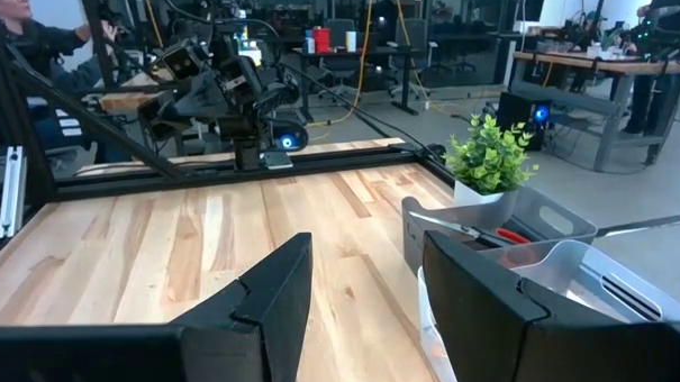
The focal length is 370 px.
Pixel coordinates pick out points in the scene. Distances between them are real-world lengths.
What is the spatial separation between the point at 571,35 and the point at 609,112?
1.017 m

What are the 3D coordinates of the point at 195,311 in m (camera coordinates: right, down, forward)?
(-0.025, 0.021, 0.063)

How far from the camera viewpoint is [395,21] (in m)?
4.490

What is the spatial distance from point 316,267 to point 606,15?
4066mm

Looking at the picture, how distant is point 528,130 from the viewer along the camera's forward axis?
3359 mm

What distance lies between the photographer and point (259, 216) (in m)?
0.601

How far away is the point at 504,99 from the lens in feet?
11.478

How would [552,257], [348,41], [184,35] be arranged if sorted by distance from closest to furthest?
[552,257], [184,35], [348,41]

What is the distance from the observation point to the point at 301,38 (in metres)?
4.037

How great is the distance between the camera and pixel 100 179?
696 millimetres

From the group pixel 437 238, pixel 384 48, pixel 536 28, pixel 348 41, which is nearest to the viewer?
pixel 437 238

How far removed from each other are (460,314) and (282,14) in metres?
4.624

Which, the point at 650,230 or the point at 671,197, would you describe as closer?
the point at 650,230

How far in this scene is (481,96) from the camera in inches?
198.89

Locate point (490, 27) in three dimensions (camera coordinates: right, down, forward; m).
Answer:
(1.984, -2.152, 4.772)

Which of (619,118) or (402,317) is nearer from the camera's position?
(402,317)

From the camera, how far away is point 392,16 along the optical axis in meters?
4.463

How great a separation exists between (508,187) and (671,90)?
345.3 centimetres

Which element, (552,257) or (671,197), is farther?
(671,197)

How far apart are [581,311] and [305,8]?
467.8cm

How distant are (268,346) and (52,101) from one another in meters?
0.714

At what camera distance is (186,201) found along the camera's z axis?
2.123 ft

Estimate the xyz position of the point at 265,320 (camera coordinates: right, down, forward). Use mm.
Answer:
(-13, 22, 62)
